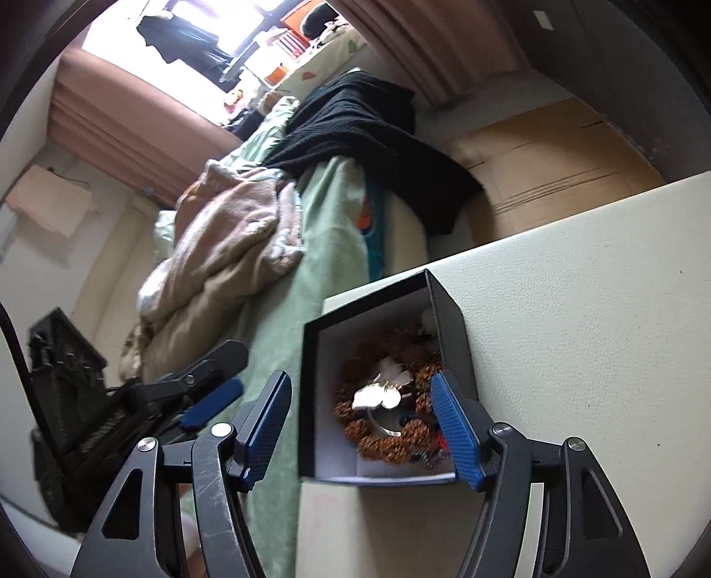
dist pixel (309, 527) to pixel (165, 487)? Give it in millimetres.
about 196 mm
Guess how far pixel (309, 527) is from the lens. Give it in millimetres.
about 182 mm
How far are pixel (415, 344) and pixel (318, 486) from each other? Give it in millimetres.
about 153 mm
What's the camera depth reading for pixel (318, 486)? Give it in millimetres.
about 199 mm
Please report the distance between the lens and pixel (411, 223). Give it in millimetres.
about 648 mm
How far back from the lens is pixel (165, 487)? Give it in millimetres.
about 50 mm
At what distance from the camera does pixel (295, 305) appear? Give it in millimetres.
about 341 mm
